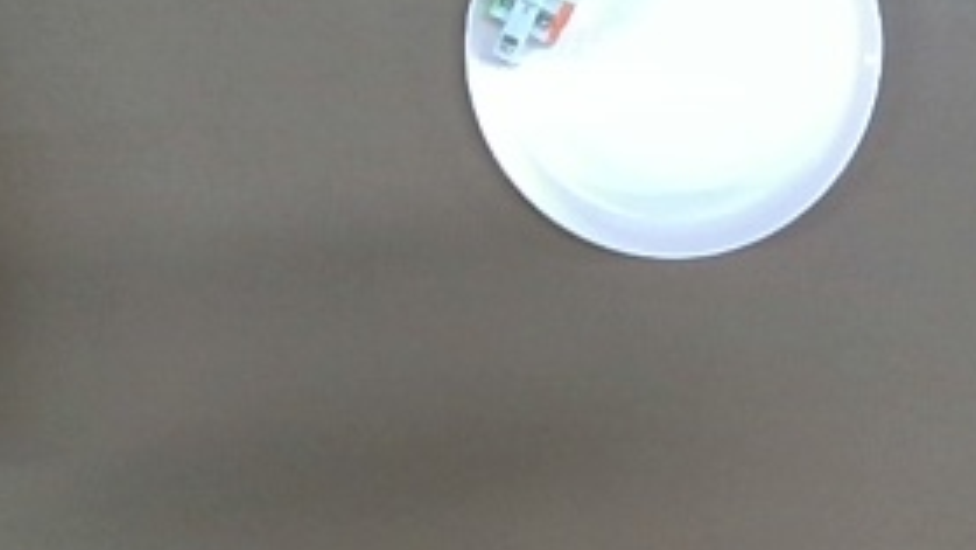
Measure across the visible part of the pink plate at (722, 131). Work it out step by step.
Actual size ≈ 18.5 cm
Edges: (467, 49), (883, 49)
Size in pixels = 883 - 467 = 416 px
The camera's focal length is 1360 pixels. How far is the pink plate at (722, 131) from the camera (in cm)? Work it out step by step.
Distance from the camera = focal length × actual size / size in pixels = 1360 × 18.5 / 416 = 60.5 cm
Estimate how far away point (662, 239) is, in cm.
62.2
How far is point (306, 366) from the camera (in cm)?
64.9
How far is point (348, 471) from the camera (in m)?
0.657
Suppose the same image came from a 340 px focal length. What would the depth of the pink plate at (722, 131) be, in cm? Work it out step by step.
Distance from the camera = focal length × actual size / size in pixels = 340 × 18.5 / 416 = 15.1 cm
